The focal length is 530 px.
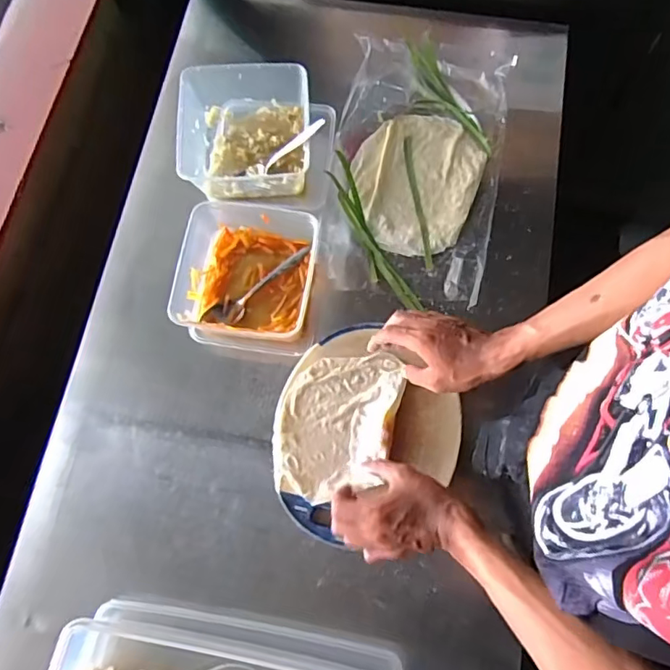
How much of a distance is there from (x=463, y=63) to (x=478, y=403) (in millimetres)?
509

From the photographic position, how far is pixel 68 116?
0.989m

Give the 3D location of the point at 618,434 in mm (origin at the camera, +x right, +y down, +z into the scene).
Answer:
(198, 70, 353)

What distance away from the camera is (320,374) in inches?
26.36

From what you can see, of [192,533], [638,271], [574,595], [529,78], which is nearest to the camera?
[574,595]

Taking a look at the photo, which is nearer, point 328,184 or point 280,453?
point 280,453

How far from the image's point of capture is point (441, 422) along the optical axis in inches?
25.02

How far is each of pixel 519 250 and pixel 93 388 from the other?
58.7cm

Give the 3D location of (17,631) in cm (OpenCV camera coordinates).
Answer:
(-36.6, 34.5, 64.4)

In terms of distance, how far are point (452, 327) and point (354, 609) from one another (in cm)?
34.1

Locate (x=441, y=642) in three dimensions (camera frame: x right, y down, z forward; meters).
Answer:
(0.121, 0.347, 0.587)

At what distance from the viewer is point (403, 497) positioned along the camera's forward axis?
0.512 meters

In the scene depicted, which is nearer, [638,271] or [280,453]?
[638,271]

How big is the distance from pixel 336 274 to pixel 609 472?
43.8cm

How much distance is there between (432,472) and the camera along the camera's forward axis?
61.2 centimetres

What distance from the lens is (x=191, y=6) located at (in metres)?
0.895

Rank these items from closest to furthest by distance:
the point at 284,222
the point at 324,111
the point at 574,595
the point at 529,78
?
the point at 574,595 → the point at 284,222 → the point at 324,111 → the point at 529,78

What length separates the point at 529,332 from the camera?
49.3cm

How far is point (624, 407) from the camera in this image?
356 mm

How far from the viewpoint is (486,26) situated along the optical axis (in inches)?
33.23

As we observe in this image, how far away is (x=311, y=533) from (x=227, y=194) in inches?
18.19

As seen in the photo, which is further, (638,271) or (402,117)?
(402,117)

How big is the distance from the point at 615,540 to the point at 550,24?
2.688 feet
